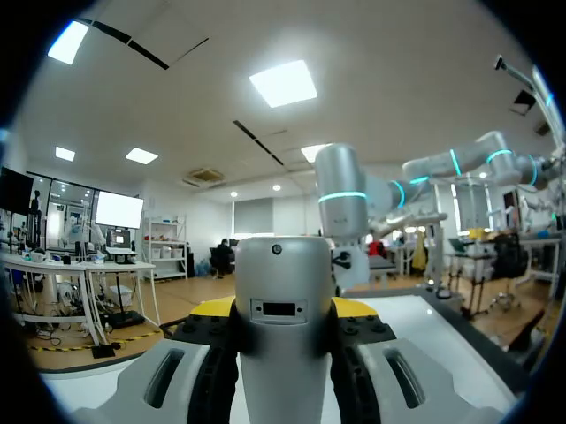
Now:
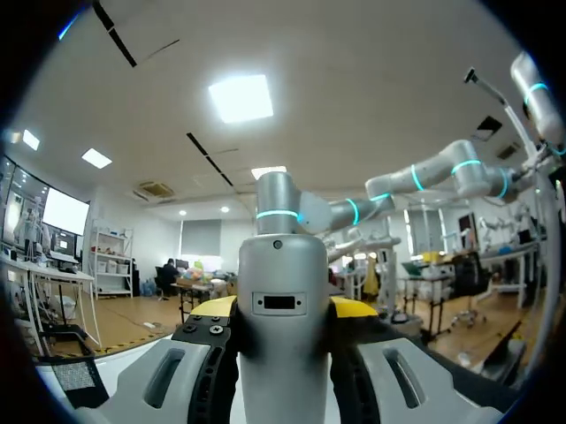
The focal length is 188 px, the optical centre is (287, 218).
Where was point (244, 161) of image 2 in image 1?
[293, 141]
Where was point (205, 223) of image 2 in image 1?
[257, 202]
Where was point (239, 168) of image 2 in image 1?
[288, 148]
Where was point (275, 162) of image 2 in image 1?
[324, 139]
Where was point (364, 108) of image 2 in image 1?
[404, 83]
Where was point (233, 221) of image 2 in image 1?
[285, 198]
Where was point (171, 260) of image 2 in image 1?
[224, 240]
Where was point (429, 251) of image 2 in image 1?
[475, 227]
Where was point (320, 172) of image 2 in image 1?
[368, 147]
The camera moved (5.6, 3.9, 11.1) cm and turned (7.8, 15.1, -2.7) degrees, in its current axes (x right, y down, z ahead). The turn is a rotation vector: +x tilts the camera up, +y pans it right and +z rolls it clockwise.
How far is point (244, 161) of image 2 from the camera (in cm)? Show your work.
Match in image 1: (293, 141)
Lens distortion: small
Without the rotation = (293, 141) rotated by (-7.8, -15.1, 2.7) degrees = (246, 167)
Shift in y = 167 − 161 = 6 px, too small to triangulate
Depth ≈ 290.8 cm
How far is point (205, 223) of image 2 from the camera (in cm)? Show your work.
Match in image 1: (257, 202)
Lens distortion: small
Without the rotation = (257, 202) rotated by (-7.8, -15.1, 2.7) degrees = (203, 225)
Shift in x = 203 − 205 = -2 px, too small to triangulate
Depth ≈ 507.9 cm
